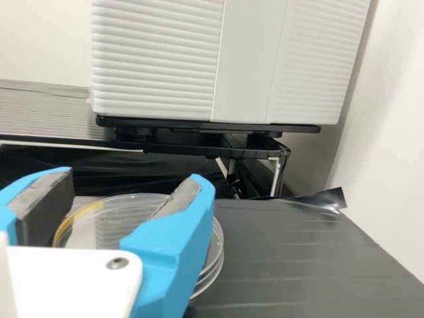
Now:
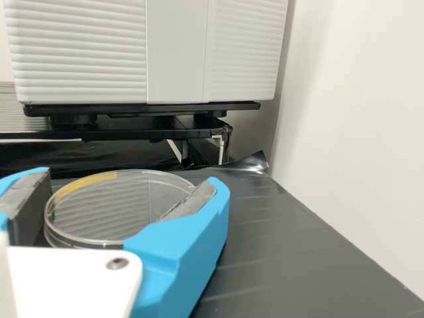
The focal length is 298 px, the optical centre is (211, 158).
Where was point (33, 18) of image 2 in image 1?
[116, 33]
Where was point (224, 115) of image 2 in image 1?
[280, 136]
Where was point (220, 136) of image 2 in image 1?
[277, 159]
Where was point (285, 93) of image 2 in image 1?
[350, 119]
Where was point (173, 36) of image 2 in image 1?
[244, 57]
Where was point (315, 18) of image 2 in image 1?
[393, 44]
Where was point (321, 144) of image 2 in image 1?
[391, 179]
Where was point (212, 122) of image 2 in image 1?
[266, 143]
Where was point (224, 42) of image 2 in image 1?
[294, 64]
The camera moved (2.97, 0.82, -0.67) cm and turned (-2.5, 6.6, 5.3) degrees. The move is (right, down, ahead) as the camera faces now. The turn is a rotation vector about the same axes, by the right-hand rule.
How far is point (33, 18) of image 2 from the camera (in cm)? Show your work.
Match in image 1: (116, 33)
Lens distortion: small
Without the rotation = (116, 33) rotated by (2.5, -6.6, -5.3) degrees = (61, 23)
Parallax in x = 61 - 33 = 28 px
Pixels from centre = 61 - 211 = -150 px
Depth = (focal length × move right - pixels from centre × move ahead) / parallax = (298 × 2.97 - (-150) × (-0.67)) / 28 = (885.06 - 100.5) / 28 = 784.56 / 28 = 28.0 cm
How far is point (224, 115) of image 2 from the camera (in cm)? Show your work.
Match in image 1: (280, 136)
Lens distortion: small
Without the rotation = (280, 136) rotated by (2.5, -6.6, -5.3) degrees = (242, 119)
Parallax in x = 242 - 224 = 18 px
Pixels from centre = 242 - 211 = 31 px
Depth = (focal length × move right - pixels from centre × move ahead) / parallax = (298 × 2.97 - 31 × (-0.67)) / 18 = (885.06 - (-20.77)) / 18 = 905.83 / 18 = 50.3 cm
